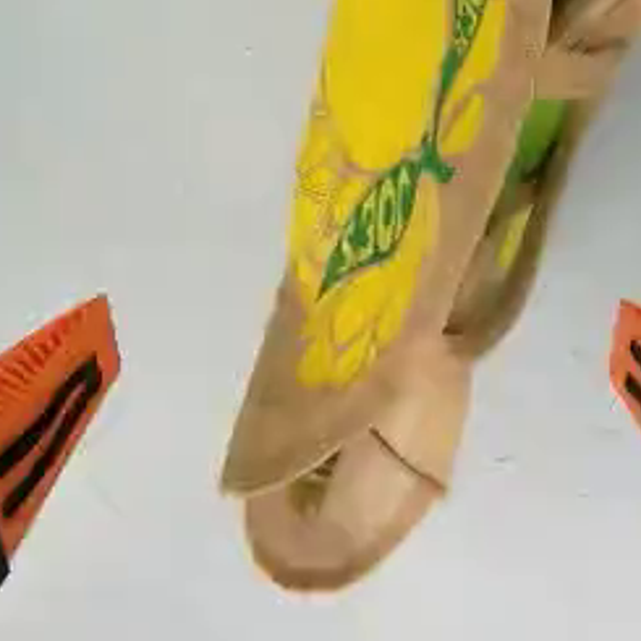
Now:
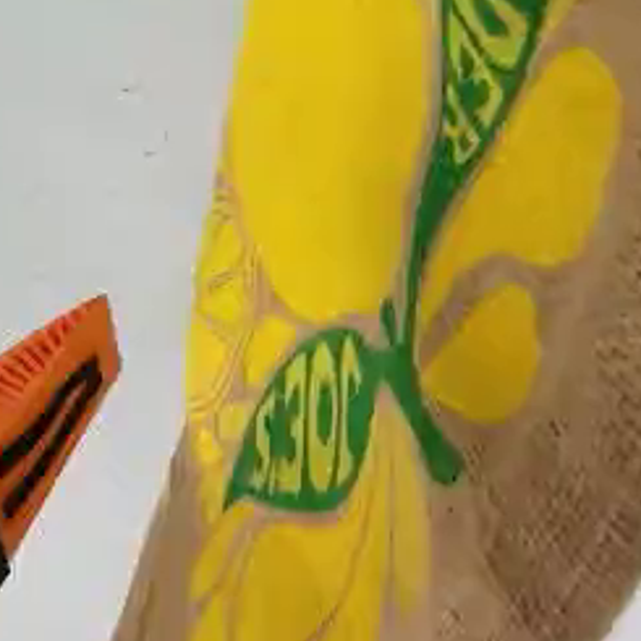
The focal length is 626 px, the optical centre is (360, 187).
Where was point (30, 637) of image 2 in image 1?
[148, 465]
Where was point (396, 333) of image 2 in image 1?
[428, 145]
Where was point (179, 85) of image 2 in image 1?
[286, 44]
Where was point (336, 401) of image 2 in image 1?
[394, 201]
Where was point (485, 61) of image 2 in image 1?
[471, 6]
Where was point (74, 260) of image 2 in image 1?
[206, 167]
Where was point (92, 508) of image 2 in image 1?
[204, 358]
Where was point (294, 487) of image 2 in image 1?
[368, 256]
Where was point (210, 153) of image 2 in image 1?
[305, 91]
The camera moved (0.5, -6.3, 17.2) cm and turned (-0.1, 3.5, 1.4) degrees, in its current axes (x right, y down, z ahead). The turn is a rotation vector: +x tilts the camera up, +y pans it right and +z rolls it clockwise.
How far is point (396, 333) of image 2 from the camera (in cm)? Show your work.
Same point in image 1: (428, 145)
Lens distortion: small
With the camera's turn undone = (428, 145) rotated by (0.1, -3.5, -1.4) degrees = (388, 143)
Disparity in y = 143 - 333 = -190 px
Pixels from centre = 143 - 187 = -44 px
Depth = (focal length × move down - pixels from centre × move ahead) / disparity = (626 × (-6.3) - (-44) × 17.2) / (-190) = (-3943.8 - (-756.8)) / (-190) = -3187 / (-190) = 16.8 cm
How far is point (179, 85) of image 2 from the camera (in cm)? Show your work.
Same point in image 1: (286, 44)
Lens distortion: small
With the camera's turn undone = (286, 44) rotated by (0.1, -3.5, -1.4) degrees = (243, 44)
Disparity in x = 243 - 179 = 64 px
Pixels from centre = 243 - 360 = -117 px
Depth = (focal length × move right - pixels from centre × move ahead) / disparity = (626 × 0.5 - (-117) × 17.2) / 64 = (313 - (-2012.4)) / 64 = 2325.4 / 64 = 36.3 cm
